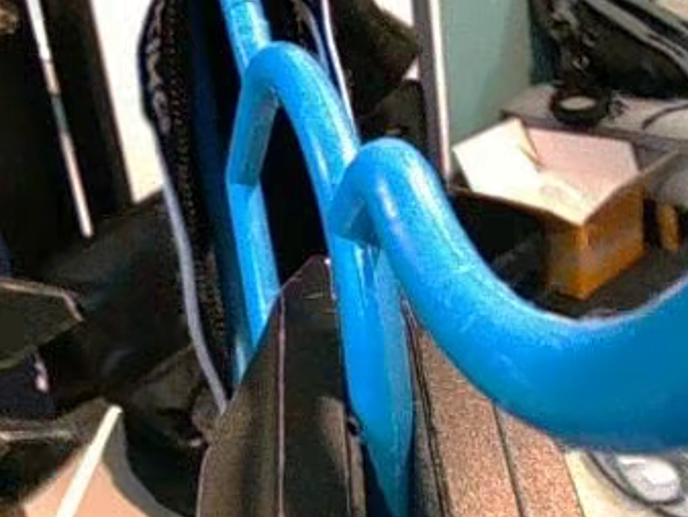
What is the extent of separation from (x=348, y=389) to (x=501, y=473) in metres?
0.015

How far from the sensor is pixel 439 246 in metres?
0.061

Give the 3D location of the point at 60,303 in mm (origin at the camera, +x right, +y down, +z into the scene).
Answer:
(-105, 16, 302)

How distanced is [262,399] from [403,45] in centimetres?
16.3

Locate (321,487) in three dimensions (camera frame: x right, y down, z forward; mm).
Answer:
(-2, 18, 67)

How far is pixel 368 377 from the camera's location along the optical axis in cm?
7.4

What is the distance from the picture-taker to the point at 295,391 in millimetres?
74

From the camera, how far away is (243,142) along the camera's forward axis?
116 mm

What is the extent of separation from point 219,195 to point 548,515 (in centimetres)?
8.6

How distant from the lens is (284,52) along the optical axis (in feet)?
0.311

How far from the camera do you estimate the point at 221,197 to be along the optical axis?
0.455 feet

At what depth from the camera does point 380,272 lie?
75 millimetres

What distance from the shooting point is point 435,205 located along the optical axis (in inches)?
2.53

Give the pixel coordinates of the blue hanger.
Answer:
(327, 166)
